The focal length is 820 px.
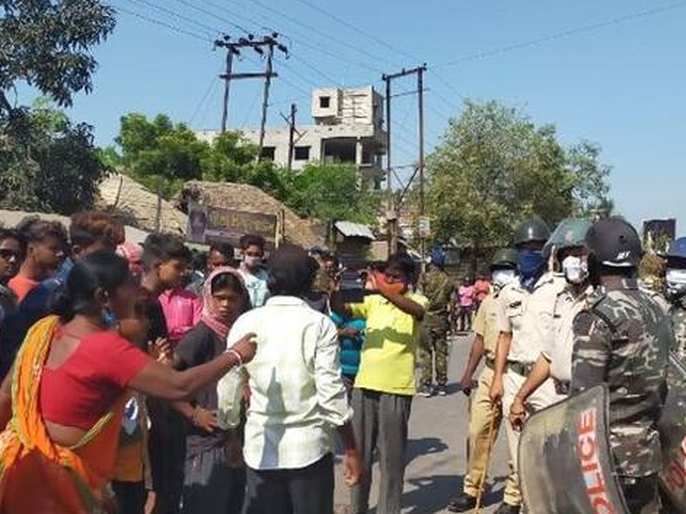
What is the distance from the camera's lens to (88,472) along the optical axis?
107 inches

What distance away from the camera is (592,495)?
2.76 metres

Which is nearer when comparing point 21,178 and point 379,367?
point 379,367

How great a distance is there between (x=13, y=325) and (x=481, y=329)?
3988mm

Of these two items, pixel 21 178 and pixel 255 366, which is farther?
pixel 21 178

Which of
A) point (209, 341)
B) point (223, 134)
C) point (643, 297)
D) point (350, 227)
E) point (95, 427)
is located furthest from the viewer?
point (223, 134)

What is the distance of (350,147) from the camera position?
54.3 metres

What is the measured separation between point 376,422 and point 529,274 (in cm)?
161

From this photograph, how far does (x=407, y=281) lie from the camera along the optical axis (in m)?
6.15

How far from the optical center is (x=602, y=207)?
3708 cm

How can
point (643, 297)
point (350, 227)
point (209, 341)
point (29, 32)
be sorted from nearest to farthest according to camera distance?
point (643, 297)
point (209, 341)
point (29, 32)
point (350, 227)

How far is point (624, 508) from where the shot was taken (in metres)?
2.64

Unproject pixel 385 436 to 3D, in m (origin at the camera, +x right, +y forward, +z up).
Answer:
(0.29, 5.65, -1.24)

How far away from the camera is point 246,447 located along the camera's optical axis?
12.3 feet

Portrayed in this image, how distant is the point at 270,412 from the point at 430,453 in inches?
176

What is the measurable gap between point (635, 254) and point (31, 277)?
10.6 feet

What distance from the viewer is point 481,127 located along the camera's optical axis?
28993mm

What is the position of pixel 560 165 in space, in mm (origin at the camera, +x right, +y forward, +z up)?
(8065, 30116, 3411)

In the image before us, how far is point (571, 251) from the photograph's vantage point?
16.7 ft

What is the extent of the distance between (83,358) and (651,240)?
1826 centimetres

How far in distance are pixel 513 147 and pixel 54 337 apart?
1089 inches

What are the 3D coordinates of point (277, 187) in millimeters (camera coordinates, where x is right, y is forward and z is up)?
(-2713, 33982, 2899)
